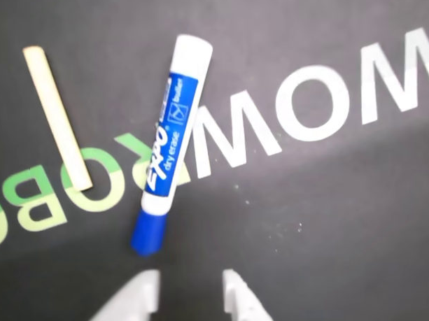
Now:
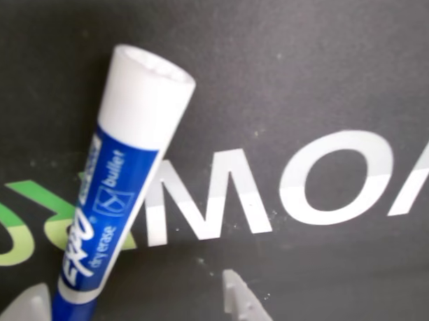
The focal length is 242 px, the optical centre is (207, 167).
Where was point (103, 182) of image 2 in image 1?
[173, 99]
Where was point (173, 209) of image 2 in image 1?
[212, 143]
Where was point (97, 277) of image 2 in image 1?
[168, 183]
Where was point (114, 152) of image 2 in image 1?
[178, 79]
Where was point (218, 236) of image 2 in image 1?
[245, 162]
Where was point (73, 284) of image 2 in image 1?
[154, 189]
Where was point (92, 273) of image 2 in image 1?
[165, 176]
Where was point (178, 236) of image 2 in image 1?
[217, 167]
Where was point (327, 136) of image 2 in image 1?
[294, 72]
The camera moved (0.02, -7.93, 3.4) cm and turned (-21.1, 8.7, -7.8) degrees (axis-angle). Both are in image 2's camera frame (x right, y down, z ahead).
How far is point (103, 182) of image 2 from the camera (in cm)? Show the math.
Match in image 1: (173, 99)
Lens distortion: small
With the camera's turn undone = (173, 99) rotated by (21.1, -8.7, 7.8) degrees = (142, -27)
Parallax in y = -27 - 182 = -209 px
Pixels from centre = -27 - 167 = -194 px
Depth = (focal length · move down - pixels from centre · move ahead) / parallax = (242 · (-7.93) - (-194) · 3.4) / (-209) = (-1919.06 - (-659.6)) / (-209) = -1259.46 / (-209) = 6.0 cm
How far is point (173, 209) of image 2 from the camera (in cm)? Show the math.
Match in image 1: (212, 143)
Lens distortion: small
With the camera's turn undone = (212, 143) rotated by (21.1, -8.7, 7.8) degrees = (183, 43)
Parallax in y = 43 - 209 = -166 px
Pixels from centre = 43 - 167 = -124 px
Depth = (focal length · move down - pixels from centre · move ahead) / parallax = (242 · (-7.93) - (-124) · 3.4) / (-166) = (-1919.06 - (-421.6)) / (-166) = -1497.46 / (-166) = 9.0 cm
